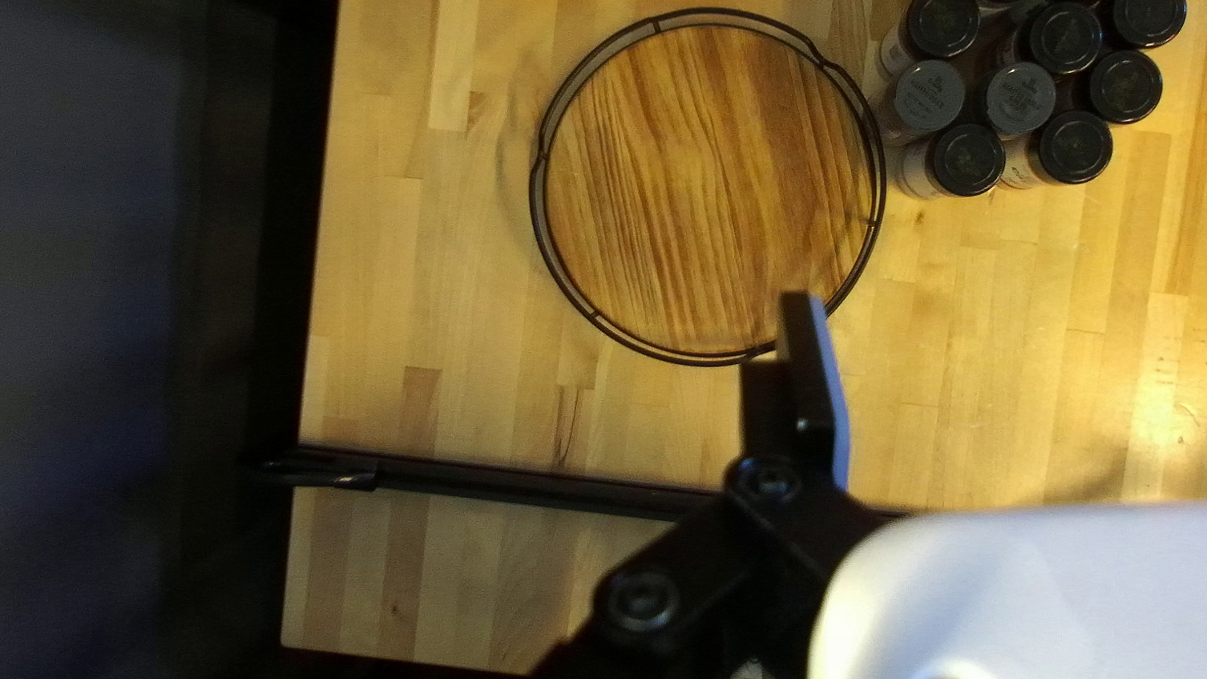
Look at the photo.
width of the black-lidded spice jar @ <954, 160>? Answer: about 39 mm
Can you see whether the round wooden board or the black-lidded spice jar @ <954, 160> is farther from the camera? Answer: the round wooden board
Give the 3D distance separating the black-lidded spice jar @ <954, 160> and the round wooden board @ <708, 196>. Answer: about 171 mm
